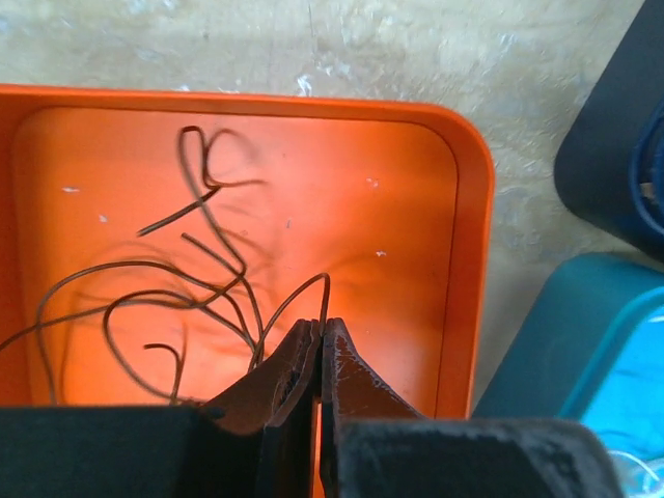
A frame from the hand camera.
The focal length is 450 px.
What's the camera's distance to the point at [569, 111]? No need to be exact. It's 17 cm away.
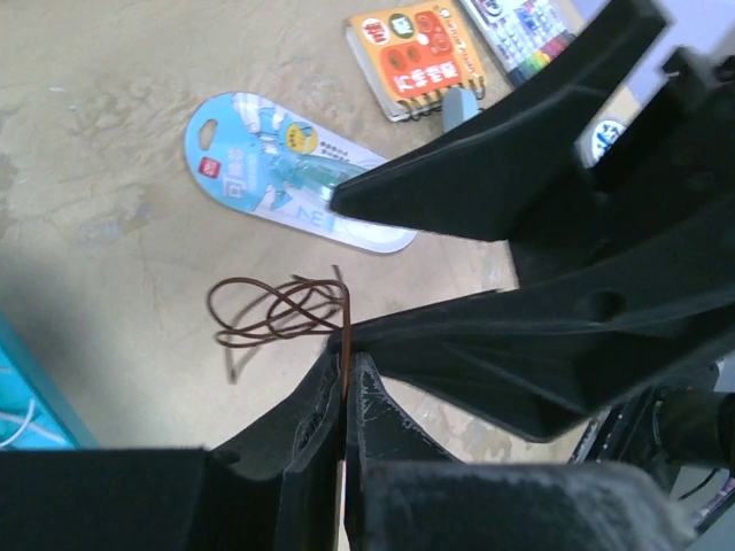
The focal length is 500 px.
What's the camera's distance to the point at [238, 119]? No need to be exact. It's 32 cm away.
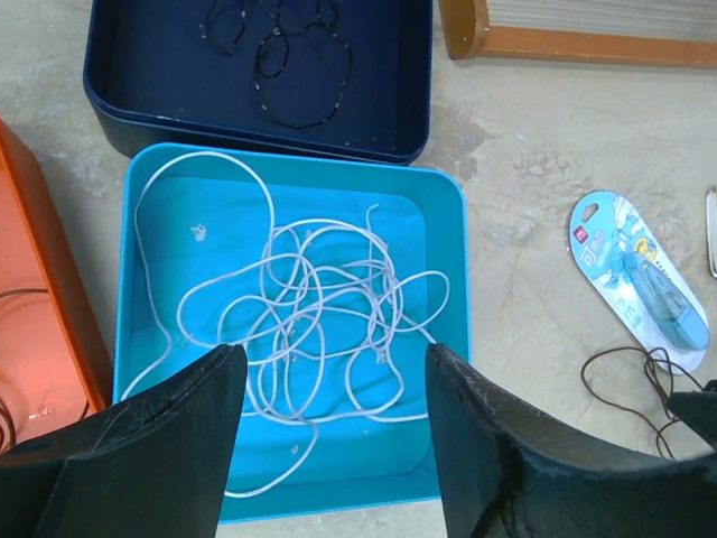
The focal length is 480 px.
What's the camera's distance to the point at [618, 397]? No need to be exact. It's 37 cm away.
